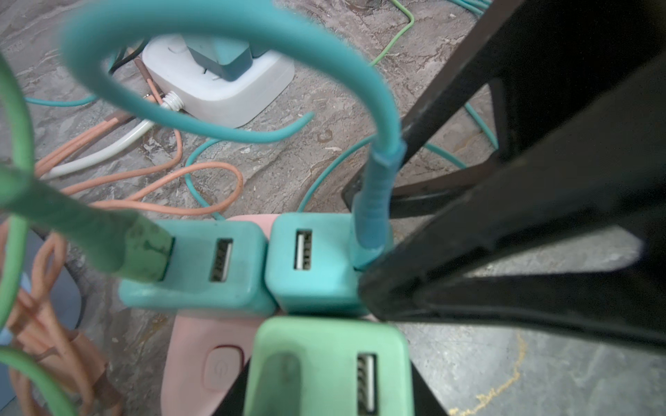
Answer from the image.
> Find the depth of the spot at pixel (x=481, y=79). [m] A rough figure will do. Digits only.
0.07
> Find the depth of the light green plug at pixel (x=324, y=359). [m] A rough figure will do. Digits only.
0.06
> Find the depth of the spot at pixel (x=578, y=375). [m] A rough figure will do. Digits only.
0.13
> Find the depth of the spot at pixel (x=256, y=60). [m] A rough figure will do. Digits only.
0.18
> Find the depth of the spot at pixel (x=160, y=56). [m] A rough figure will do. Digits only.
0.18
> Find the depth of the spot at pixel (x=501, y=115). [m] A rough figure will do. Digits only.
0.08
